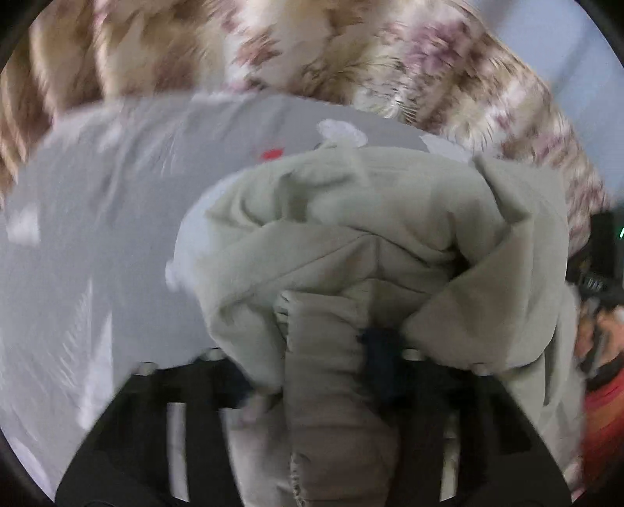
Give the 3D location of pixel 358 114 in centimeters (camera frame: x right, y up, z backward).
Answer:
(6.2, 18.3, -28.5)

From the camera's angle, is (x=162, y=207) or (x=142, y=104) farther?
(x=142, y=104)

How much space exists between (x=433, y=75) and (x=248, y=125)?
0.30 meters

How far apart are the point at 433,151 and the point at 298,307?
31.5cm

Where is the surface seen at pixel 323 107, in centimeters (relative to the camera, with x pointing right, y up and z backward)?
(1.4, 18.2, -27.0)

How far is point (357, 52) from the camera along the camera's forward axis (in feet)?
0.97

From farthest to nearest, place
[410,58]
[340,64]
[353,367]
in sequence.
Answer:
1. [340,64]
2. [410,58]
3. [353,367]

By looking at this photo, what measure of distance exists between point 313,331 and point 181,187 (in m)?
0.14

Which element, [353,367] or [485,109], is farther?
[485,109]

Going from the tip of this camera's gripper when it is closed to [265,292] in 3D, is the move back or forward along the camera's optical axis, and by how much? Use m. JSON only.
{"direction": "back", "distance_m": 0.033}

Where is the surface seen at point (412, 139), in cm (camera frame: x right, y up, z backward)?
(14.1, 15.6, -29.4)

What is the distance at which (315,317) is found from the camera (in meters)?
0.10

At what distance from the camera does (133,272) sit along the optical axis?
11.9 cm

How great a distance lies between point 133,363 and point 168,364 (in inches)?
0.90

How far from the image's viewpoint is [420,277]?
11.7cm

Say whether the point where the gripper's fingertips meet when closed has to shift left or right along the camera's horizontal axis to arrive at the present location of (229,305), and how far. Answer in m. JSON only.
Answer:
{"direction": "left", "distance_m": 0.034}

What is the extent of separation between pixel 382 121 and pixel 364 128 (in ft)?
0.17

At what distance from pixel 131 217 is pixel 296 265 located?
0.13m

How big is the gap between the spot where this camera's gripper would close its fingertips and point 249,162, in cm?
13.3

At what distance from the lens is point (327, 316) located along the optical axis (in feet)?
0.32

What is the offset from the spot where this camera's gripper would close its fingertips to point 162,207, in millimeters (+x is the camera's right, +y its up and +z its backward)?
(-107, 66, -15)

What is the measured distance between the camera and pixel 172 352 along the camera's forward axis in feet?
0.35

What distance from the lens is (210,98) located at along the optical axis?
228mm

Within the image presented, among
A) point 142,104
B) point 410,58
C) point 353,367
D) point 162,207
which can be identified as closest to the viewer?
point 353,367

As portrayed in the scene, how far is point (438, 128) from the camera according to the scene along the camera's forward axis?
1.420 feet

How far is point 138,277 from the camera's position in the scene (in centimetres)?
11.9

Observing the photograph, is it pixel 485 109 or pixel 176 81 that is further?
pixel 485 109
